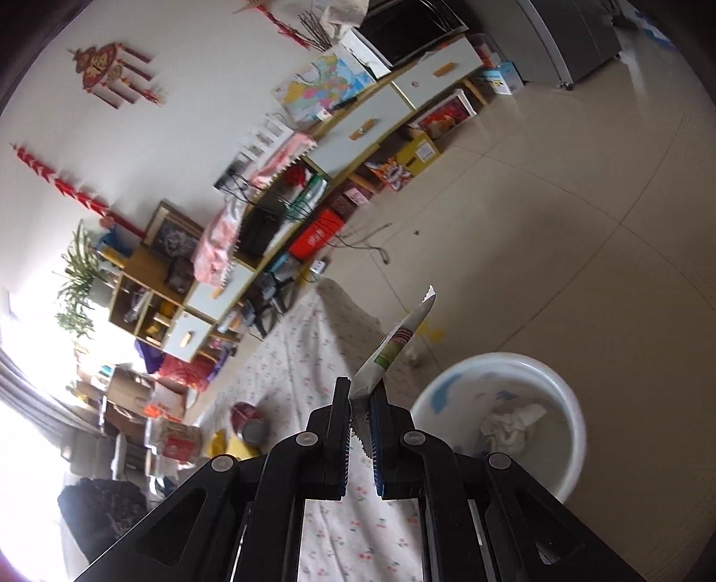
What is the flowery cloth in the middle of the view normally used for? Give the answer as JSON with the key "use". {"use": "covering a table"}
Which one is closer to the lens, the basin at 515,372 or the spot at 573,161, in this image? Should be the basin at 515,372.
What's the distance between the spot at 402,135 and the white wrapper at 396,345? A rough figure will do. approx 1319 millimeters
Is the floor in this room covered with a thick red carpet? No, the floor is covered with smooth beige tiles.
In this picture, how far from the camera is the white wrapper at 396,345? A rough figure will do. Somewhere near 129 millimeters.
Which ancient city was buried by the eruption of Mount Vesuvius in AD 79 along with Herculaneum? Pompeii
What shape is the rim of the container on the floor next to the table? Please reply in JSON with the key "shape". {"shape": "round"}
